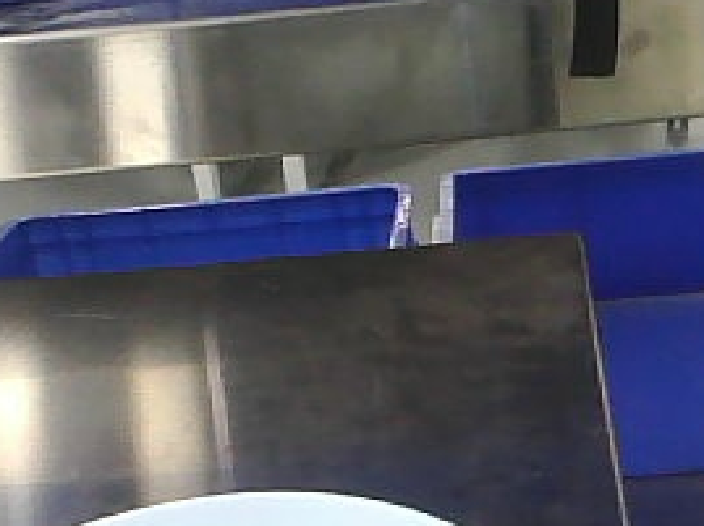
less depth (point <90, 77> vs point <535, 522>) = point <535, 522>
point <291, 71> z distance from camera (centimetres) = 52.7
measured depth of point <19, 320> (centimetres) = 54.0
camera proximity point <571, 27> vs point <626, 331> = point <571, 27>
